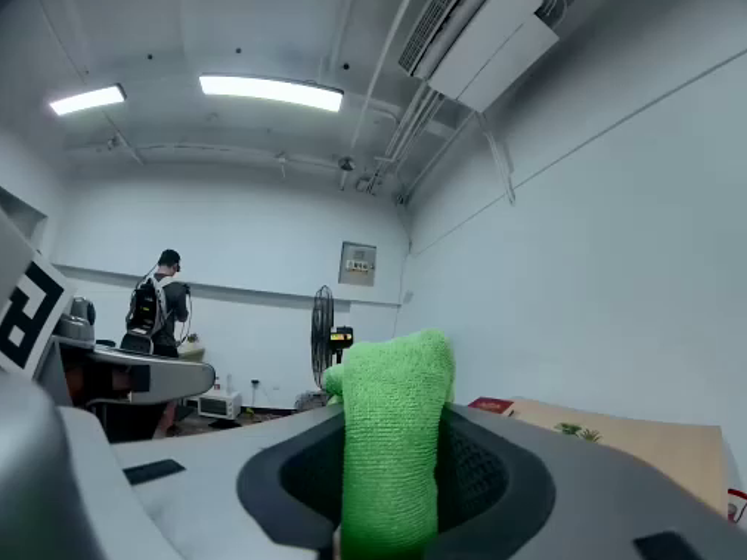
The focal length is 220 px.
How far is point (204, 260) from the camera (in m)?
2.210
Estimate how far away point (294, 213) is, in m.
2.672
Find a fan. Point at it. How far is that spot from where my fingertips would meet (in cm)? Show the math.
Where the fingertips would meet: pixel (386, 398), depth ~ 10.7 cm
Fan: pixel (329, 339), depth ~ 160.5 cm
Forward = object depth - fingertip depth = 160.5 - 10.7 = 149.8 cm
Right of the fingertips ~ -51.1 cm
Down from the fingertips ~ 29.4 cm
Distance = sqrt(forward**2 + right**2 + down**2) = sqrt(149.8**2 + (-51.1)**2 + 29.4**2) = 161.0 cm
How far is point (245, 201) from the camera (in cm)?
245.9
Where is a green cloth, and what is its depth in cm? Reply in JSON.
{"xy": [394, 386], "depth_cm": 8.2}
